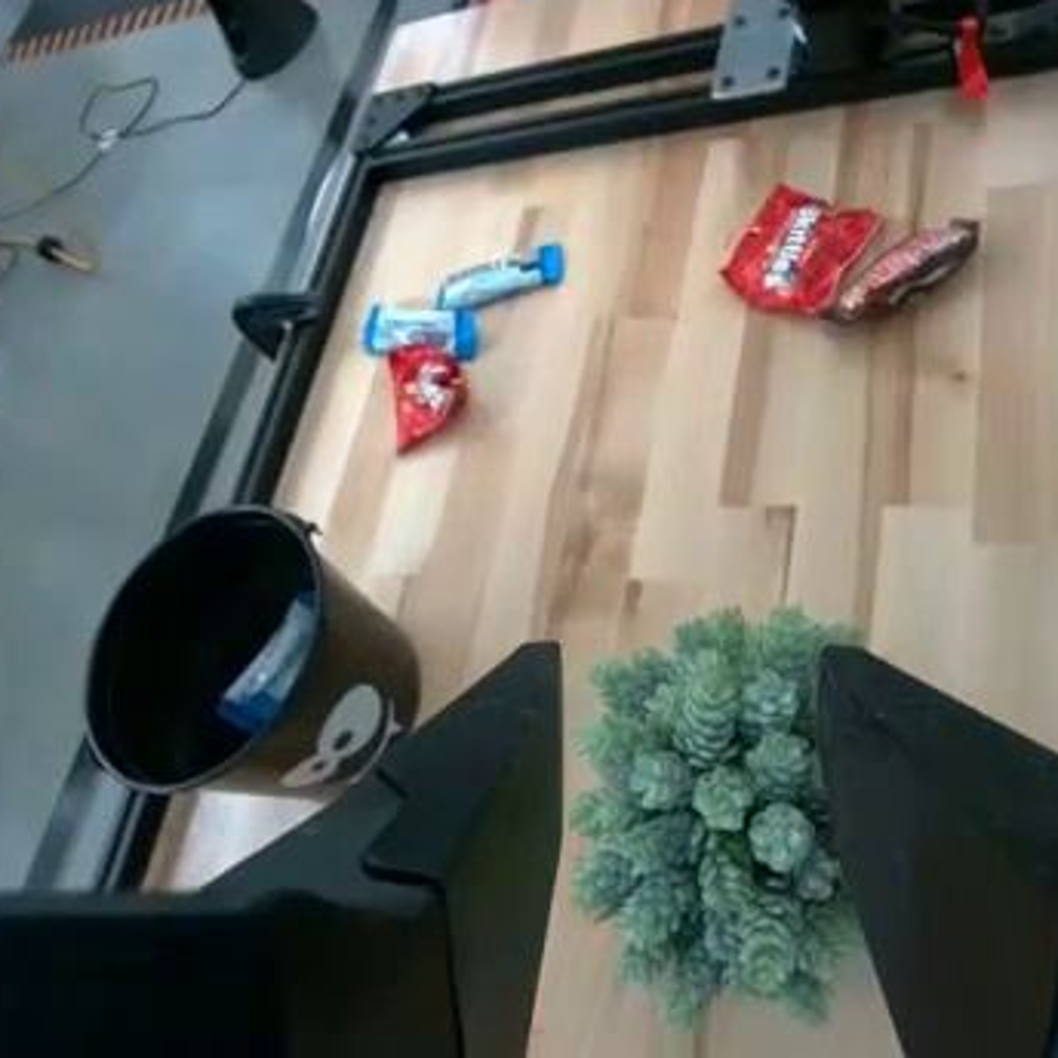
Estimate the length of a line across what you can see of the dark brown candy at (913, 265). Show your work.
Actual size ≈ 9.2 cm
Edges: (829, 322), (977, 223)
Size in pixels = √((977 − 829)² + (322 − 223)²) = 178 px
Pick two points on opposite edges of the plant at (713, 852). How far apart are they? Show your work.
Actual size ≈ 13.7 cm
Edges: (711, 616), (715, 998)
Size in pixels = √((715 − 711)² + (998 − 616)²) = 382 px
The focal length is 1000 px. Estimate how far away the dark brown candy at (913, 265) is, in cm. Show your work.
Distance = focal length × actual size ÷ size in pixels = 1000 × 9.2 ÷ 178 = 51.7 cm
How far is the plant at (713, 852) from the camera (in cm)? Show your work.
Distance = focal length × actual size ÷ size in pixels = 1000 × 13.7 ÷ 382 = 35.9 cm
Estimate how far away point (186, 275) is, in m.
2.330
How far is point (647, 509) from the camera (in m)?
0.556
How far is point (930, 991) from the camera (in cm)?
7.8
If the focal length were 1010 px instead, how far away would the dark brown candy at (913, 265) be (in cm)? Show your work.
Distance = focal length × actual size ÷ size in pixels = 1010 × 9.2 ÷ 178 = 52.2 cm
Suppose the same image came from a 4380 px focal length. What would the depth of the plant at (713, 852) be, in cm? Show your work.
Distance = focal length × actual size ÷ size in pixels = 4380 × 13.7 ÷ 382 = 157.1 cm
